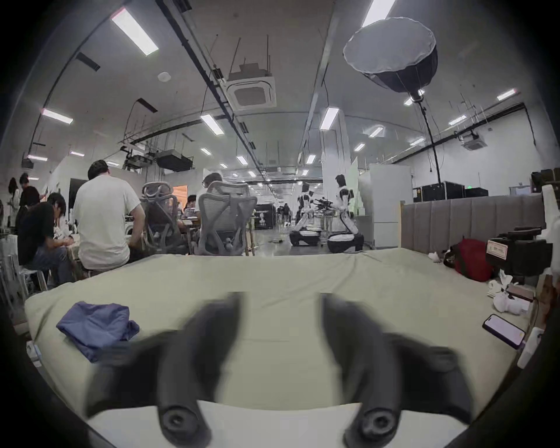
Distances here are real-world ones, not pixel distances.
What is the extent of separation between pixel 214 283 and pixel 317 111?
703.9cm

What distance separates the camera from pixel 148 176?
5.823m

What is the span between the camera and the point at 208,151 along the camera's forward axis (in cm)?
728.1

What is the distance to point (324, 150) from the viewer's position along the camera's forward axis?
5909mm

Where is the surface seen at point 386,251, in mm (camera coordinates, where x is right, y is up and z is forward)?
(762, -193, 1024)

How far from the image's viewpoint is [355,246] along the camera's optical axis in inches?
113.30

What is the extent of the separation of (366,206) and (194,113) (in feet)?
20.992

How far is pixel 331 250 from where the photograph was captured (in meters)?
3.139

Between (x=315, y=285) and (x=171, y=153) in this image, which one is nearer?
(x=315, y=285)

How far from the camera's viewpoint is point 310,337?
12.31 inches

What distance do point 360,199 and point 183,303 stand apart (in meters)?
3.921

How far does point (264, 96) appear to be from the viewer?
2.782 m

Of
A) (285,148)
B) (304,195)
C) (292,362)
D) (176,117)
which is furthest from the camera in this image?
(285,148)

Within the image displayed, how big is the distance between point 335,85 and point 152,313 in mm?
6370

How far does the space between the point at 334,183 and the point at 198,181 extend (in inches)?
222.56

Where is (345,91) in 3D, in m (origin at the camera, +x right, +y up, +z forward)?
(2.196, 4.531, 4.160)

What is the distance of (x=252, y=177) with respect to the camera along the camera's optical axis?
27.549 ft

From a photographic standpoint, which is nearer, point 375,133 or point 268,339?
point 268,339

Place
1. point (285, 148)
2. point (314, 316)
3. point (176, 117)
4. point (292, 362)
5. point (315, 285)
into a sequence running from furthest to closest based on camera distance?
point (285, 148) > point (176, 117) > point (315, 285) > point (314, 316) > point (292, 362)

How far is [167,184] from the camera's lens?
53.47 inches

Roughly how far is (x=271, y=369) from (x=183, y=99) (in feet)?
21.891

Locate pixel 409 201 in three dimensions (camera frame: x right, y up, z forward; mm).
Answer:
(2679, 487, 2751)

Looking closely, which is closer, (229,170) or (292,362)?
(292,362)
